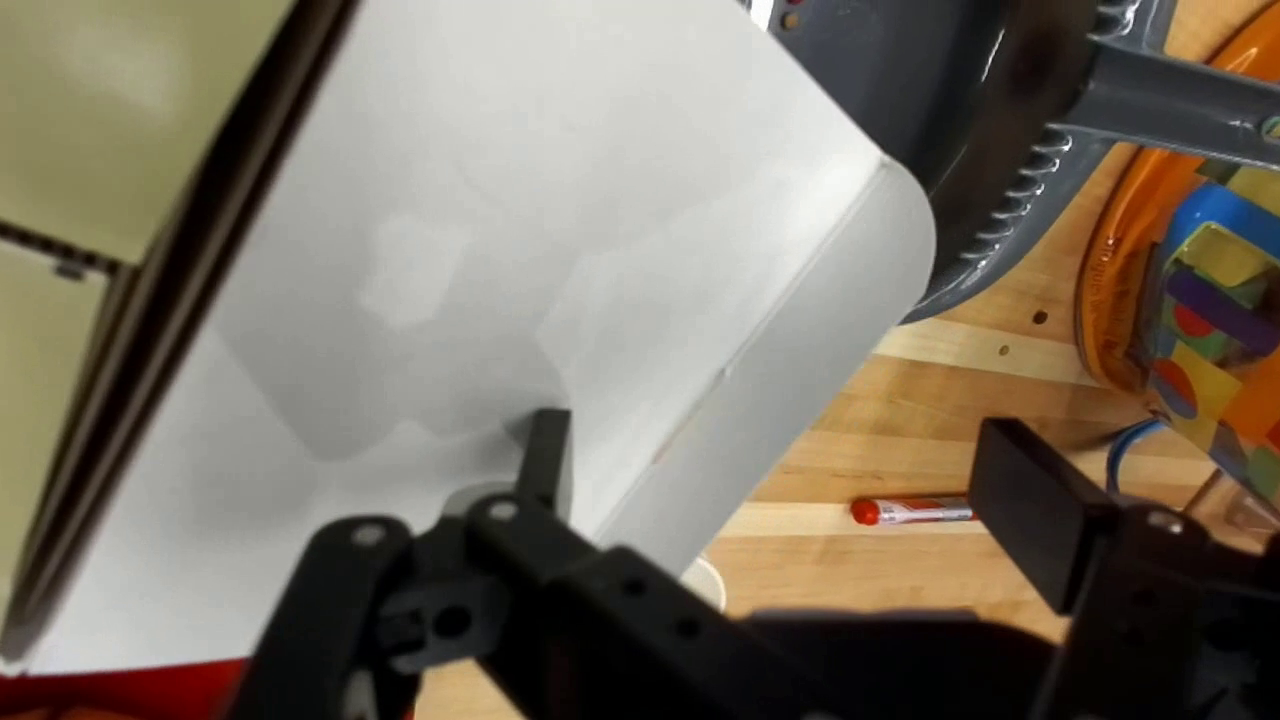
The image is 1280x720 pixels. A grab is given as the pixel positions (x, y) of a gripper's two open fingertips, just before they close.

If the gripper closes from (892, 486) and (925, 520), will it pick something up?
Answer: No

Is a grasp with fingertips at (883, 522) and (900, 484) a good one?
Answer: Yes

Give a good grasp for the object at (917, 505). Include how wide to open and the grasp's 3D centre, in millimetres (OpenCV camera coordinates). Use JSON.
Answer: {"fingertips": [[892, 536], [927, 469]], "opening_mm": 56, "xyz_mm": [174, 93, 476]}

